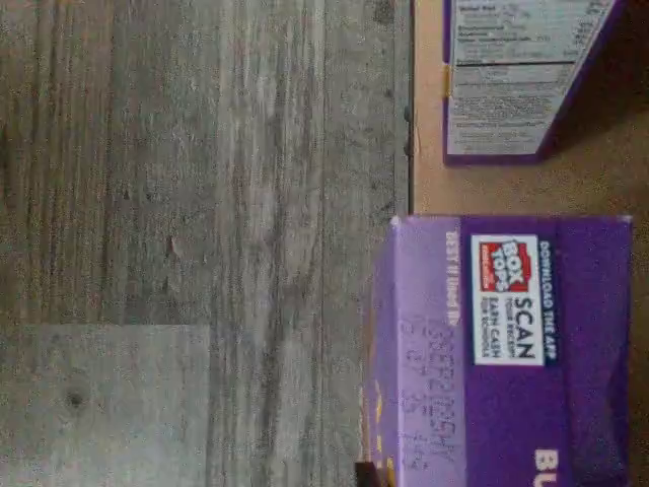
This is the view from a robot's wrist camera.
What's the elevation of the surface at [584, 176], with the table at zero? 0.0 cm
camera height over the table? 32.6 cm
